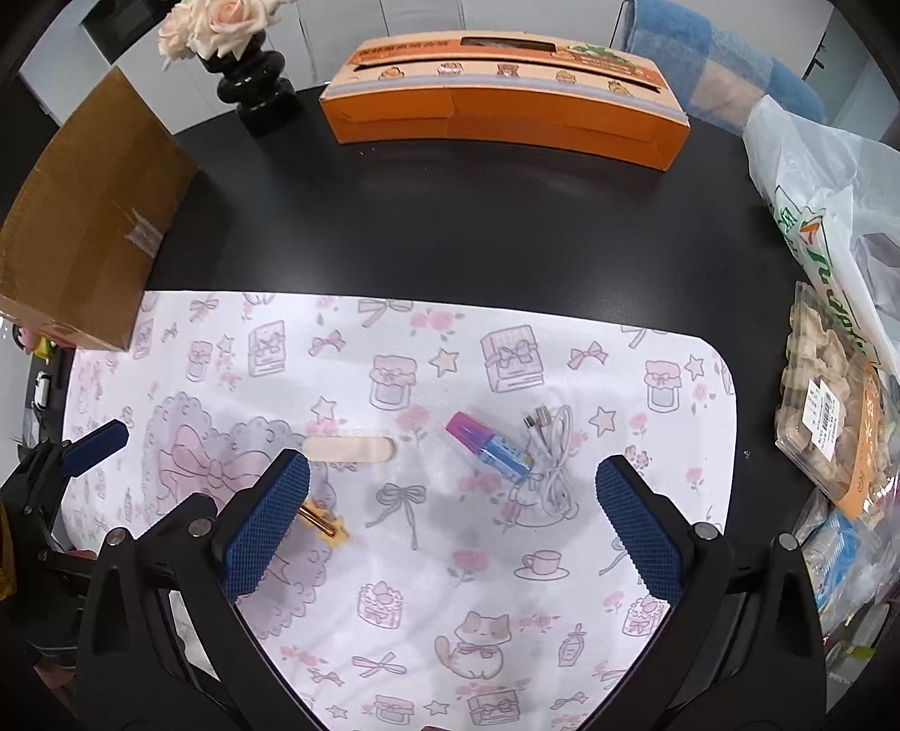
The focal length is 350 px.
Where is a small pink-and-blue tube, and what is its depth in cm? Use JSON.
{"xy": [488, 447], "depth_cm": 19.5}
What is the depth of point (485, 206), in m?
0.26
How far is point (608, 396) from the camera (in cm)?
21.3
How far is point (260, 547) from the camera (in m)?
0.07
